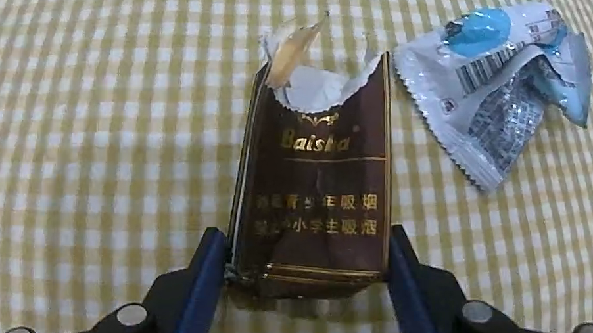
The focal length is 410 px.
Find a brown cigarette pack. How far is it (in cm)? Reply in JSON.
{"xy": [312, 182], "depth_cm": 11.6}
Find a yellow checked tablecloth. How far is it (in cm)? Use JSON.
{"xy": [46, 64], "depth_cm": 13.7}
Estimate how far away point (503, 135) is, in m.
0.151
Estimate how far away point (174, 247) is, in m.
0.123
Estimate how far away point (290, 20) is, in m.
0.164
